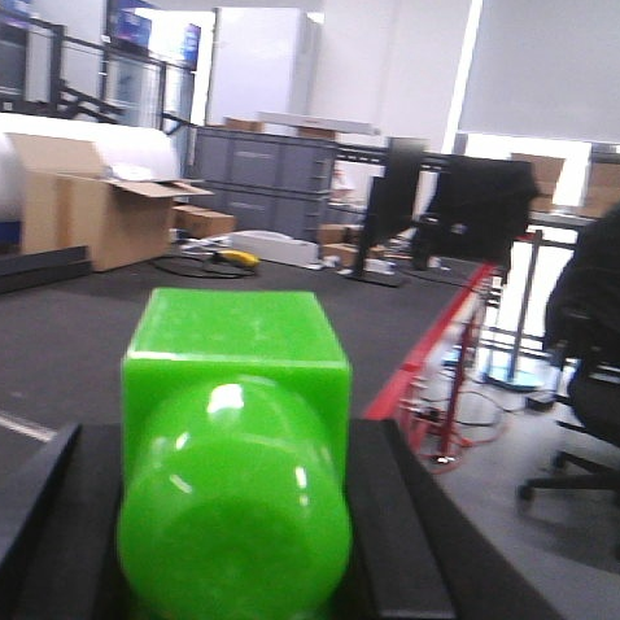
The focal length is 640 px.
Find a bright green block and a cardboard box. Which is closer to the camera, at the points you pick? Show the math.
Bright green block: pixel (235, 529), depth ≈ 8.0 cm
Cardboard box: pixel (73, 208), depth ≈ 171.8 cm
Depths: 8.0 < 171.8
Closer: bright green block
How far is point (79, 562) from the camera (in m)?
0.086
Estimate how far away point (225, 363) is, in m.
0.094
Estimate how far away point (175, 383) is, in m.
0.094
